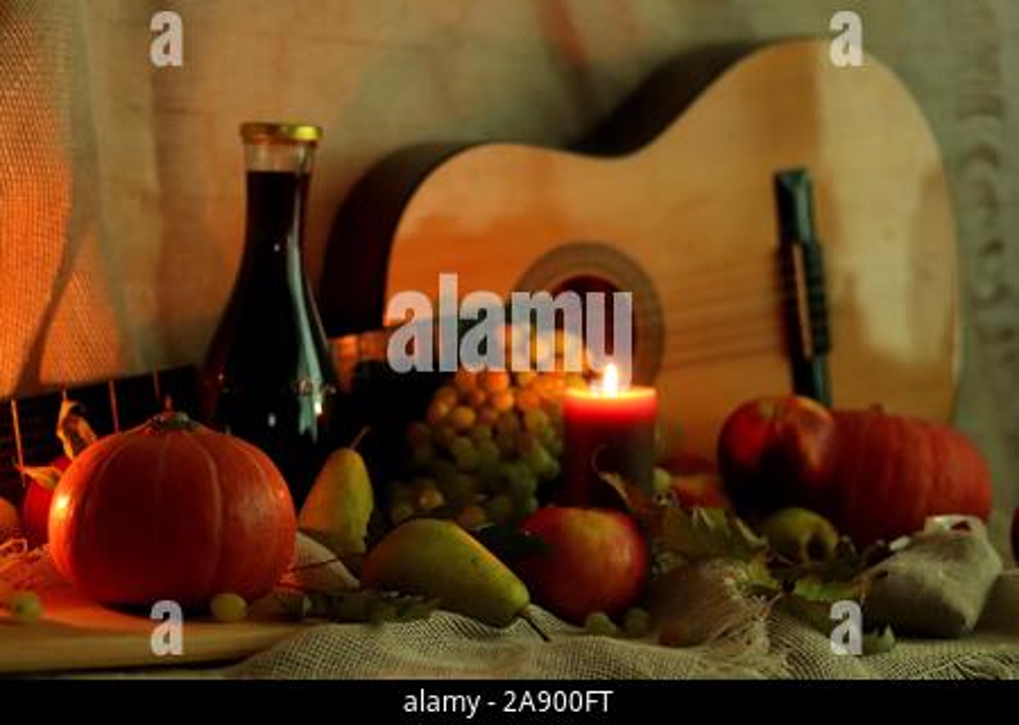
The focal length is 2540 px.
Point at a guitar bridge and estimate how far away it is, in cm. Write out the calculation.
Location: (802, 286)
Endpoints: (791, 171), (816, 399)
Span in the image = sqrt((816 - 791)^2 + (399 - 171)^2) = 229 px
Physical span: about 17.6 cm
Distance = focal length * physical span / span in the image = 2540 * 17.6 / 229 = 195.2 cm
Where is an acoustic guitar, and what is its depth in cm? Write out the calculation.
Location: (723, 236)
Endpoints: (329, 282), (954, 250)
Span in the image = sqrt((954 - 329)^2 + (282 - 250)^2) = 626 px
Physical span: about 47.2 cm
Distance = focal length * physical span / span in the image = 2540 * 47.2 / 626 = 191.5 cm
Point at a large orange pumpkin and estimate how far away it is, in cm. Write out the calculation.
Location: (170, 517)
Endpoints: (50, 519), (293, 515)
Span in the image = sqrt((293 - 50)^2 + (519 - 515)^2) = 243 px
Physical span: about 13.1 cm
Distance = focal length * physical span / span in the image = 2540 * 13.1 / 243 = 136.9 cm
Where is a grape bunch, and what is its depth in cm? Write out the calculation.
Location: (485, 447)
Endpoints: (395, 524), (578, 374)
Span in the image = sqrt((578 - 395)^2 + (524 - 374)^2) = 237 px
Physical span: about 15.1 cm
Distance = focal length * physical span / span in the image = 2540 * 15.1 / 237 = 161.8 cm
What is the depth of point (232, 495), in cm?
137.5
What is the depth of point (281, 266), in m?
1.625
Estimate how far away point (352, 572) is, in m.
1.439
